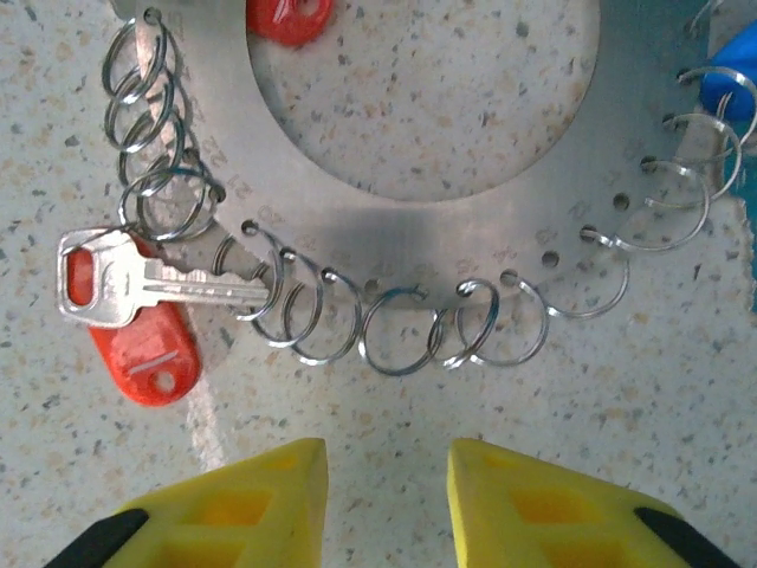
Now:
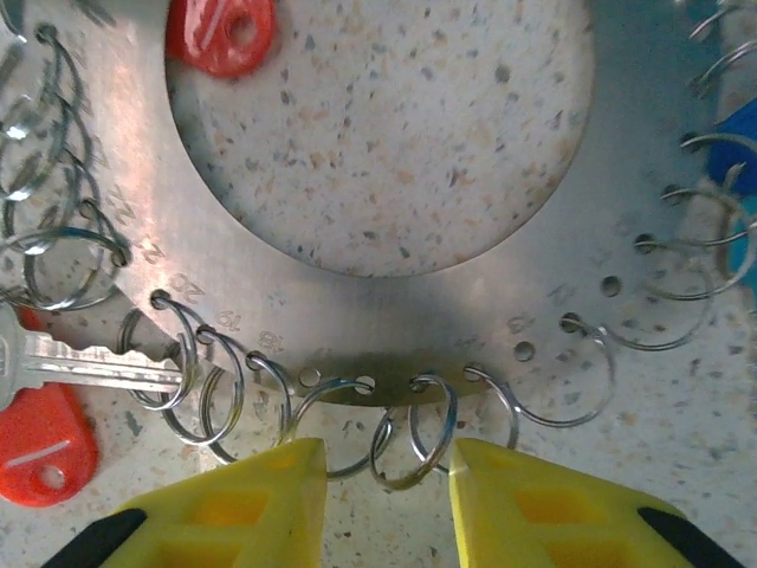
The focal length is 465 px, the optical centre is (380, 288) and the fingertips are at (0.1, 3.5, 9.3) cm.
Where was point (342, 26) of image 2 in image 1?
out of view
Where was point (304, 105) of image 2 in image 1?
[358, 65]
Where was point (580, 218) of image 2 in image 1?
[592, 146]
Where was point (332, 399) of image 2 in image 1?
[392, 306]
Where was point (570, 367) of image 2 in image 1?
[590, 273]
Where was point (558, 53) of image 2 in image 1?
[569, 9]
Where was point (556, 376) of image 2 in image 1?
[578, 281]
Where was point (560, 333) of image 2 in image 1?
[579, 243]
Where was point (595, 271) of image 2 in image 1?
[607, 190]
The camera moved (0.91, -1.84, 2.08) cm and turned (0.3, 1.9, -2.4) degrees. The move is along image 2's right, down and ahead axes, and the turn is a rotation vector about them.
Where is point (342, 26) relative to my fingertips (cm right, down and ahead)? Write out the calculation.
In image 1: out of view, so can't triangulate
Estimated depth ≈ 9.8 cm
Right of the camera = (x − centre x) × depth / focal length = (342 − 380) × 9.8 / 465 = -0.8 cm
Down from the camera = (y − centre y) × depth / focal length = (26 − 288) × 9.8 / 465 = -5.5 cm
From the fingertips = (right, down, depth) − fingertips = (-0.8, -5.5, 9.8) − (0.1, 3.5, 9.3) = (-0.9, -9.0, 0.5) cm
Between the fingers? no
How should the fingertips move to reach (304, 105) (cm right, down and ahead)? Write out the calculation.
In image 1: (358, 65)
Lens distortion: small
Corrected for the turn = (358, 65) rotated by (-0.3, -1.9, 2.4) degrees = (352, 67)
Disparity in x = 352 − 304 = 48 px
Pixels from centre = 352 − 380 = -28 px
Depth = (focal length × move right − pixels from centre × move ahead) / disparity = (465 × 0.91 − (-28) × 2.08) / 48 = (423.15 − (-58.24)) / 48 = 481.39 / 48 = 10.0 cm
Right of the camera = (x − centre x) × depth / focal length = (304 − 380) × 10.0 / 465 = -1.6 cm
Down from the camera = (y − centre y) × depth / focal length = (105 − 288) × 10.0 / 465 = -3.9 cm
From the fingertips = (right, down, depth) − fingertips = (-1.6, -3.9, 10.0) − (0.1, 3.5, 9.3) = (-1.7, -7.4, 0.7) cm
Between the fingers? no
